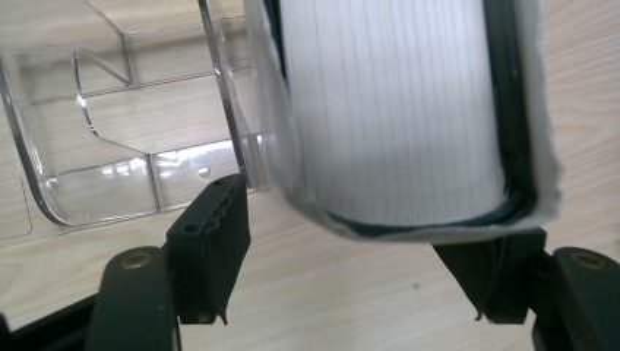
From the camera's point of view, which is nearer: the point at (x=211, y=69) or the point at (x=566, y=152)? the point at (x=211, y=69)
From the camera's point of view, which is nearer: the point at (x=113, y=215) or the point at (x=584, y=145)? the point at (x=113, y=215)
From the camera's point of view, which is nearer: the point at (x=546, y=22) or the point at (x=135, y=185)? the point at (x=135, y=185)
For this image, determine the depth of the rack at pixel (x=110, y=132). 23.8 centimeters
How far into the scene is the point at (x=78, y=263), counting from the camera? 23.2 centimeters
